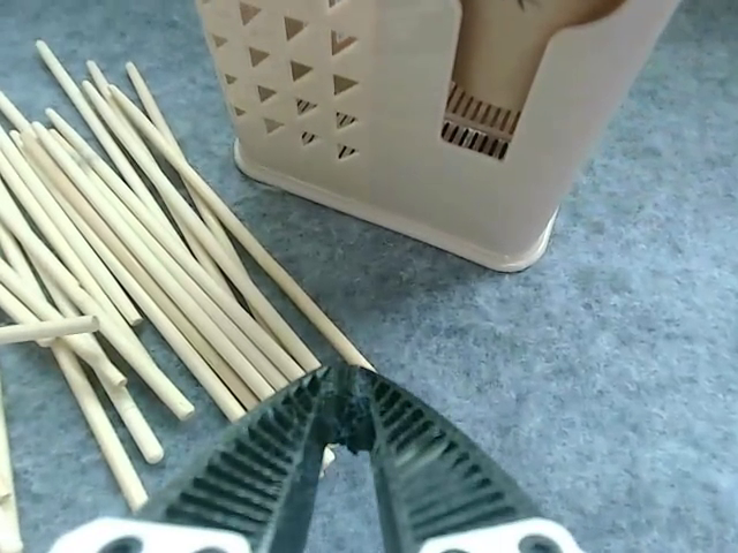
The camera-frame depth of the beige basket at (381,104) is 17 cm.
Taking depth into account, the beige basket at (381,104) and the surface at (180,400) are 12 cm apart.
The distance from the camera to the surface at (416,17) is 14 cm.
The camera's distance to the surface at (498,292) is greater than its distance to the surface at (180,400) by 4 cm.
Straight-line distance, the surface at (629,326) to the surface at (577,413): 4 cm.
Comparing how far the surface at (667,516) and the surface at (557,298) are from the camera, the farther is the surface at (557,298).
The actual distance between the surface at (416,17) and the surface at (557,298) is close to 12 cm.
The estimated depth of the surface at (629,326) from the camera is 20 cm.
